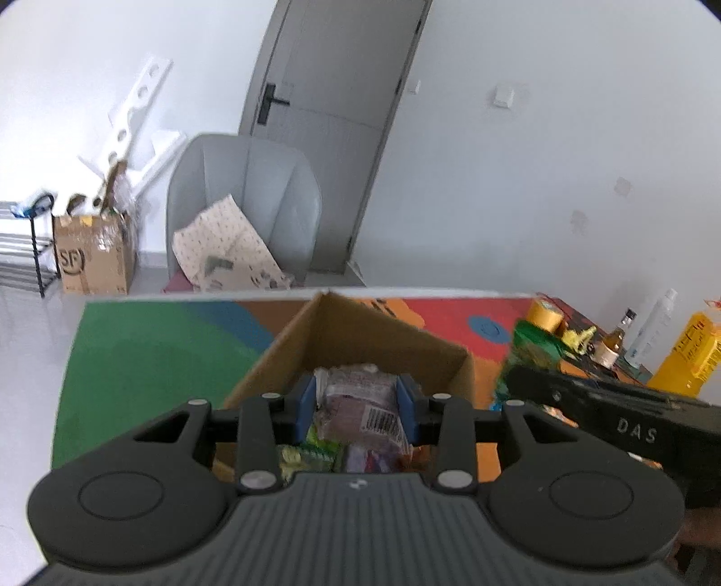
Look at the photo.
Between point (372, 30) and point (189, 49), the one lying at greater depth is point (372, 30).
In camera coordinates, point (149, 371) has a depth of 1.0 feet.
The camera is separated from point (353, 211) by 7.0 feet.
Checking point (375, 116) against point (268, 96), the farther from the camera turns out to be point (375, 116).
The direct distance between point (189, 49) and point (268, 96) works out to 1.7 feet.
